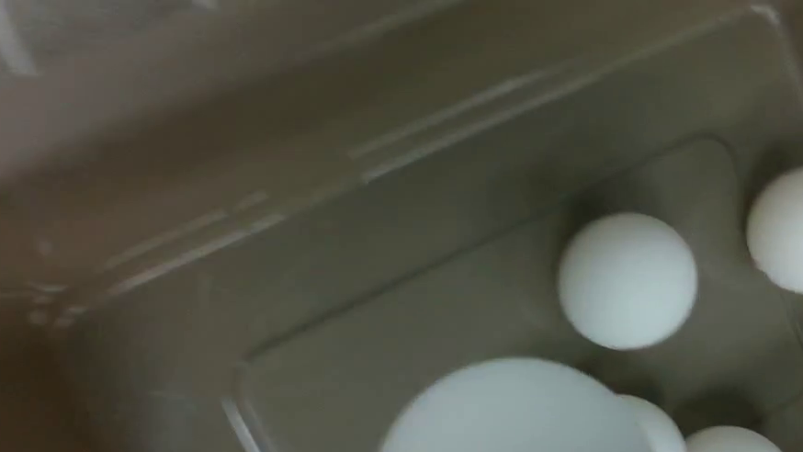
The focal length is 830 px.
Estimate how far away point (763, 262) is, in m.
0.26
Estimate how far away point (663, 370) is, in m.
0.27
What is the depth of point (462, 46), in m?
0.20
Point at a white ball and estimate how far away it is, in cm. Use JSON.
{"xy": [629, 265], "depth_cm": 22.7}
